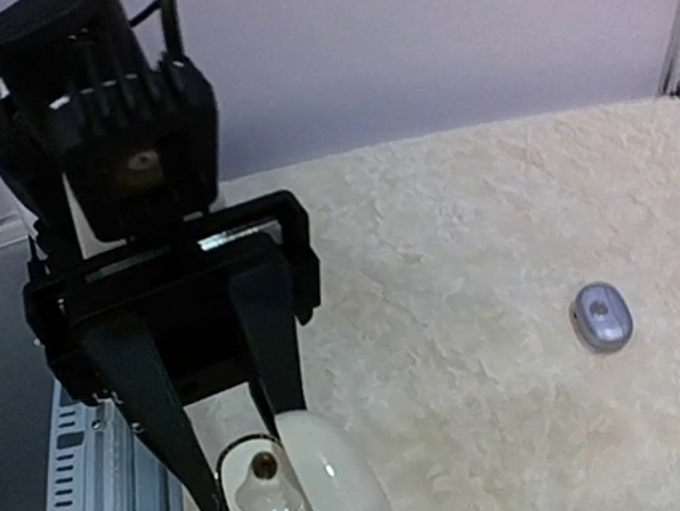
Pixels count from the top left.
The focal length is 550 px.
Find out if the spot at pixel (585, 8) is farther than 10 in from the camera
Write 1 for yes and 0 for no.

1

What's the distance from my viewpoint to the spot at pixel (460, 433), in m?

0.401 m

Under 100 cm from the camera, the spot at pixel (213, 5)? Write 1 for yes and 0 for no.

1

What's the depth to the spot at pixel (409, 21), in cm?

58.7 cm

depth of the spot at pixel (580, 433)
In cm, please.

38.7 cm

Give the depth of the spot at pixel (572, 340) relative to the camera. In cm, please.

44.2 cm

